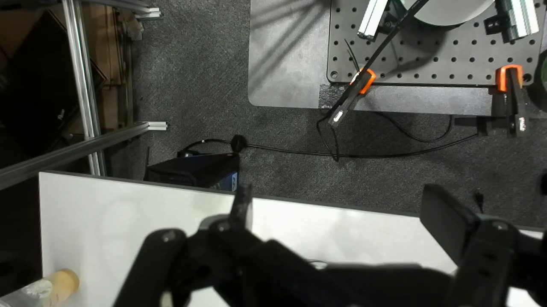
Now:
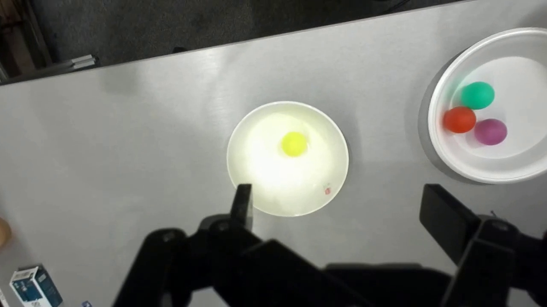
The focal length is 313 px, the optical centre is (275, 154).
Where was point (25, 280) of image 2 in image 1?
out of view
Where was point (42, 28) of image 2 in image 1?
[133, 91]
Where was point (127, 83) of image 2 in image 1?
[211, 207]
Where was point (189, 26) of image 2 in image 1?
[252, 119]
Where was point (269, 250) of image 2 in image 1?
on the gripper
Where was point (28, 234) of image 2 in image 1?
[91, 294]
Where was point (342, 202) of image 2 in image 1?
out of view
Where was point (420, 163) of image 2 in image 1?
out of view
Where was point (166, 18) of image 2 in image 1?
[235, 109]
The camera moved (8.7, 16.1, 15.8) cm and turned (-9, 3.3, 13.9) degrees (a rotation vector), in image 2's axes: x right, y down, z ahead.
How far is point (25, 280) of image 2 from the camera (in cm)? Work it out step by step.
Same point in image 1: out of view, so can't triangulate
Depth by eye ~ 64.4 cm
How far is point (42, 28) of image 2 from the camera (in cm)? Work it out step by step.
Same point in image 1: (133, 91)
Lens distortion: small
With the camera's turn undone = (133, 91) rotated by (9, -3.3, -13.9) degrees = (87, 77)
Shift in y = 77 - 28 = 49 px
Pixels from centre = 77 - 154 = -77 px
Depth = (focal length * move down - pixels from centre * move ahead) / shift = (313 * 16.1 - (-77) * 15.8) / 49 = (5039.3 - (-1216.6)) / 49 = 6255.9 / 49 = 127.7 cm
